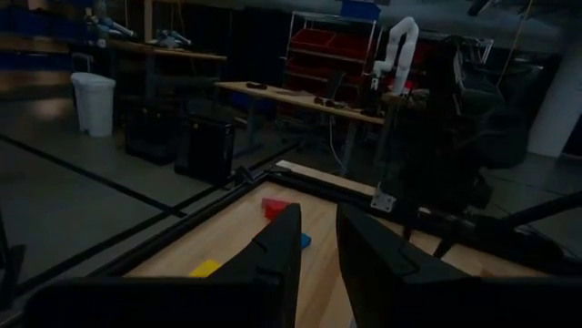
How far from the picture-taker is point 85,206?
198.3 centimetres

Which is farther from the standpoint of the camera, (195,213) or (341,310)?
(195,213)

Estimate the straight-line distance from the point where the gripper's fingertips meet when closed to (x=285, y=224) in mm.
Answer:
27

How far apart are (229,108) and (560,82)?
15.524 feet

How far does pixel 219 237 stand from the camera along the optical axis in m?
0.541

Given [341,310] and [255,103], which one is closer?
[341,310]

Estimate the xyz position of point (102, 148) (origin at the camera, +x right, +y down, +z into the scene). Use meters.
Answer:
(-1.910, -0.179, 2.922)

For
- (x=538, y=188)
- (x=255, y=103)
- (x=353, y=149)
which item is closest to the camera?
(x=353, y=149)

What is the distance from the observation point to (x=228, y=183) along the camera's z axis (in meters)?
2.685

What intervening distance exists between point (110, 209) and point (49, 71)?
348.6 centimetres

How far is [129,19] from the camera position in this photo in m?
3.820

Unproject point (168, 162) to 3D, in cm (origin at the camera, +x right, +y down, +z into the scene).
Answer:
(-120.2, -4.1, 283.5)

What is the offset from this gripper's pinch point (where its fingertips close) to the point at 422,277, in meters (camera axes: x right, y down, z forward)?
(0.015, 0.002, -0.053)

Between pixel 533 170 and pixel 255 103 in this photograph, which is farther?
pixel 533 170

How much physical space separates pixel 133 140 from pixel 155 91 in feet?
2.340

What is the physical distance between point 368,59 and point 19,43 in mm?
4575

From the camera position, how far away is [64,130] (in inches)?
125.37

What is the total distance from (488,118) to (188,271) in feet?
1.538

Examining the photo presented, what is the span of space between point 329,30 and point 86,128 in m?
3.120

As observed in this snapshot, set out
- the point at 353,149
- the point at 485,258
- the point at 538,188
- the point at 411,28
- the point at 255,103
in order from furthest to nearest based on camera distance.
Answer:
the point at 538,188
the point at 255,103
the point at 353,149
the point at 411,28
the point at 485,258

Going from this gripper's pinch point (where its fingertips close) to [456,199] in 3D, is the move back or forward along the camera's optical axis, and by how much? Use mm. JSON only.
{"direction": "forward", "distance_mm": 290}

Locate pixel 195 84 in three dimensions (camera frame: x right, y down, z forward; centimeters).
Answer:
(-120.1, -101.8, 362.6)

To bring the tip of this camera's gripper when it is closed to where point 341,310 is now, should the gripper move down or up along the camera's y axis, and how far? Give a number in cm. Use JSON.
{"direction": "down", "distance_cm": 18.9}

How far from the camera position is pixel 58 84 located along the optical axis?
13.943 ft

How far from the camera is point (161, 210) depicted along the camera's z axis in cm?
209.6

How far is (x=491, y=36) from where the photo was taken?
13.276ft

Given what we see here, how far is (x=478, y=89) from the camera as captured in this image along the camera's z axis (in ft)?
1.526
